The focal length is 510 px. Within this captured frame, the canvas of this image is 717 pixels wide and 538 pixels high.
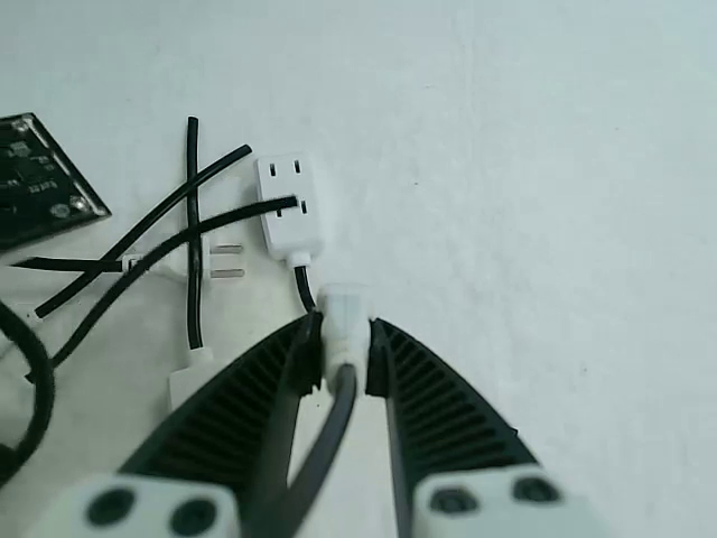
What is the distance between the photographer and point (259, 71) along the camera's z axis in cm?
29.9

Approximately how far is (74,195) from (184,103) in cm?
7.9

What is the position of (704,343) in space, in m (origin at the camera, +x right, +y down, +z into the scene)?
(0.169, 0.039, 0.245)

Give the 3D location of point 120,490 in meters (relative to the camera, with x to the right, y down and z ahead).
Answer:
(-0.034, 0.033, 0.075)

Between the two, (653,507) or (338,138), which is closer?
(653,507)

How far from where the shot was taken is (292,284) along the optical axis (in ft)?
0.81

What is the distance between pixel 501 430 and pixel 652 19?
1.128 feet

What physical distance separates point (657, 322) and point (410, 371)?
19.1cm

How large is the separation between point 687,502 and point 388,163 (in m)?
0.21

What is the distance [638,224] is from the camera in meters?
0.27

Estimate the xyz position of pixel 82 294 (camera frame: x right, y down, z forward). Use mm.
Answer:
(-128, 15, 242)

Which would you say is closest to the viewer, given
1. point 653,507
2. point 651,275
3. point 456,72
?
point 653,507

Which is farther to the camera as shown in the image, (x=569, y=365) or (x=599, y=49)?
(x=599, y=49)

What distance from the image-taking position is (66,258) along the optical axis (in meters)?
0.25

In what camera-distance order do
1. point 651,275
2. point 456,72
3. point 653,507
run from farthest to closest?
point 456,72, point 651,275, point 653,507

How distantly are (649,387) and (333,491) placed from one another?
0.15m

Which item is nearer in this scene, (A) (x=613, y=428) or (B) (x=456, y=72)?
(A) (x=613, y=428)

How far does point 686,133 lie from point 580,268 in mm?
114

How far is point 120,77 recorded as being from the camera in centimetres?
29.3

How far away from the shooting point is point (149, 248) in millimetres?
253

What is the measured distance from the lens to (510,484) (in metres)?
0.08

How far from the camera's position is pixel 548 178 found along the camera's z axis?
27.8 centimetres

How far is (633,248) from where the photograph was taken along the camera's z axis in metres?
0.26
